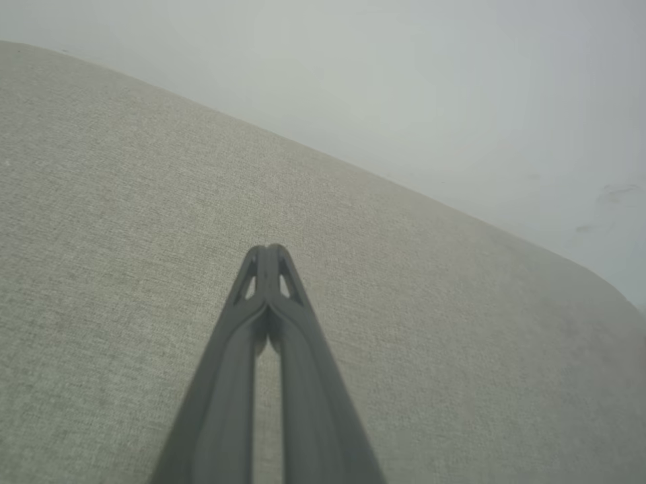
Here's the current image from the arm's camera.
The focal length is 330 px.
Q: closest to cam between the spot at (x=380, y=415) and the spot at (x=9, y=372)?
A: spot at (x=9, y=372)
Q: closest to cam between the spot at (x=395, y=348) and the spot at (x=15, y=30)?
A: spot at (x=395, y=348)
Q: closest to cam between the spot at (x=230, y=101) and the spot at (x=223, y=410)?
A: spot at (x=223, y=410)
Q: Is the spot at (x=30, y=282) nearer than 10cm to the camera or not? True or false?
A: False
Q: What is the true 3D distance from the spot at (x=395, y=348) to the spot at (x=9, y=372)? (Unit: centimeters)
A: 22
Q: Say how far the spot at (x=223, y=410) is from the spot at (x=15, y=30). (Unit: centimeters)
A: 78
